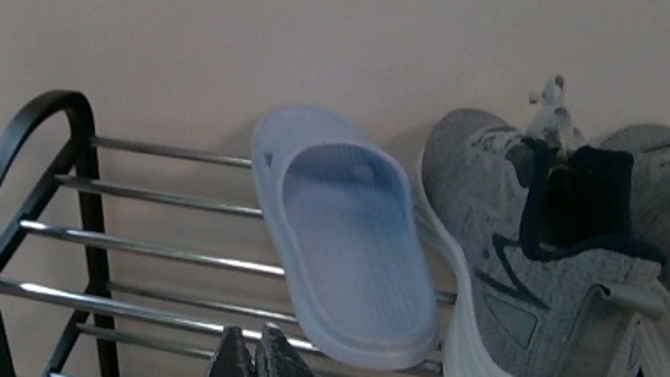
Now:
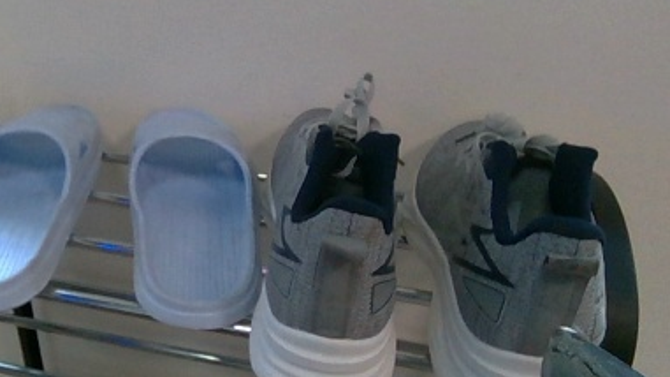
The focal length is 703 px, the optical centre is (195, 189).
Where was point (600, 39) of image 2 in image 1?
[634, 23]
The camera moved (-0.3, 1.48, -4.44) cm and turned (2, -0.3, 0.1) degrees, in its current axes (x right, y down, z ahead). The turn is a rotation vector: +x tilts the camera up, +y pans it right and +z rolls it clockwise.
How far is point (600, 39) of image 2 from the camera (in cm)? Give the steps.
In image 1: (634, 23)
Lens distortion: small
With the camera's turn undone = (634, 23) rotated by (-2, 0.3, -0.1) degrees = (635, 47)
Shift in x = 635 - 600 = 35 px
Pixels from centre = 635 - 195 = 440 px
Depth = (focal length · move right - pixels from centre · move ahead) / shift = (703 · (-0.3) - 440 · (-4.44)) / 35 = (-210.9 - (-1953.6)) / 35 = 1742.7 / 35 = 49.8 cm
